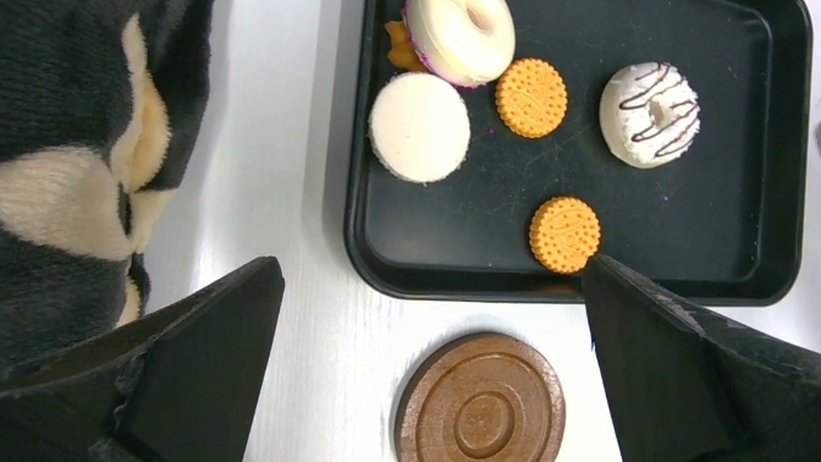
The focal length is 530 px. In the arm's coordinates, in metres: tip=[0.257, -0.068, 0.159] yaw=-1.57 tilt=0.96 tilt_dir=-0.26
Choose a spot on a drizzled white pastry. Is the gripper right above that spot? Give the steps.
Drizzled white pastry: pixel (648, 104)
Going straight down, the gripper lands at: (346, 243)
Error right in the picture ≈ 0.190 m
Error up in the picture ≈ 0.083 m
Picture right, in the arm's axes = (cos(yaw), sin(yaw)) = (cos(-1.57), sin(-1.57)) = (0.001, -1.000)
Picture up, in the arm's axes = (-sin(yaw), cos(yaw)) = (1.000, 0.001)
Move = error right × picture right + error up × picture up = 0.190 × (0.001, -1.000) + 0.083 × (1.000, 0.001) = (0.083, -0.190) m
Target = tip + move = (0.257, -0.068) + (0.083, -0.190) = (0.340, -0.258) m
Length of the move = √(0.083² + (-0.190)²) = 0.207 m
Lined up (within 0.02 m)? 0.207 ≥ 0.02, so no
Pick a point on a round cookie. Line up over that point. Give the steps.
Round cookie: pixel (532, 87)
Going straight down, the gripper lands at: (346, 243)
Error right in the picture ≈ 0.115 m
Error up in the picture ≈ 0.092 m
Picture right, in the arm's axes = (cos(yaw), sin(yaw)) = (cos(-1.57), sin(-1.57)) = (0.001, -1.000)
Picture up, in the arm's axes = (-sin(yaw), cos(yaw)) = (1.000, 0.001)
Move = error right × picture right + error up × picture up = 0.115 × (0.001, -1.000) + 0.092 × (1.000, 0.001) = (0.092, -0.115) m
Target = tip + move = (0.257, -0.068) + (0.092, -0.115) = (0.349, -0.183) m
Length of the move = √(0.092² + (-0.115)²) = 0.147 m
Lined up already (within 0.02 m)? 0.147 ≥ 0.02, so no
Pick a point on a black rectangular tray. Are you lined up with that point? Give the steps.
Black rectangular tray: pixel (622, 0)
Going straight down, the gripper lands at: (346, 243)
Error right in the picture ≈ 0.194 m
Error up in the picture ≈ 0.161 m
Picture right, in the arm's axes = (cos(yaw), sin(yaw)) = (cos(-1.57), sin(-1.57)) = (0.001, -1.000)
Picture up, in the arm's axes = (-sin(yaw), cos(yaw)) = (1.000, 0.001)
Move = error right × picture right + error up × picture up = 0.194 × (0.001, -1.000) + 0.161 × (1.000, 0.001) = (0.161, -0.194) m
Target = tip + move = (0.257, -0.068) + (0.161, -0.194) = (0.418, -0.262) m
Length of the move = √(0.161² + (-0.194)²) = 0.252 m
Lined up (within 0.02 m)? 0.252 ≥ 0.02, so no
